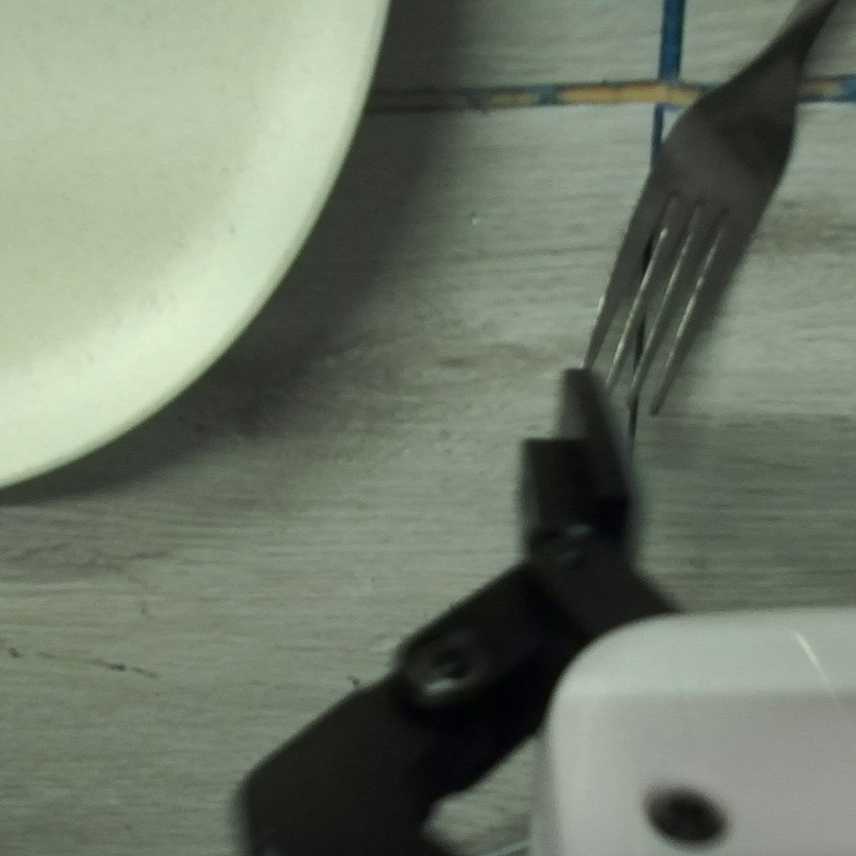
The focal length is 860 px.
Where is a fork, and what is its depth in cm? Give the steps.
Pixel: (728, 160)
Edges: (647, 182), (754, 231)
Size in the image = sqrt((754 - 647)**2 + (231 - 182)**2) = 118 px
Actual size ~ 2.5 cm
Distance = focal length * actual size / size in the image = 860 * 2.5 / 118 = 18.2 cm
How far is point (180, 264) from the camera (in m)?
0.17
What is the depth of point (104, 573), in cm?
22.5
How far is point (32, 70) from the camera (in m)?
0.16
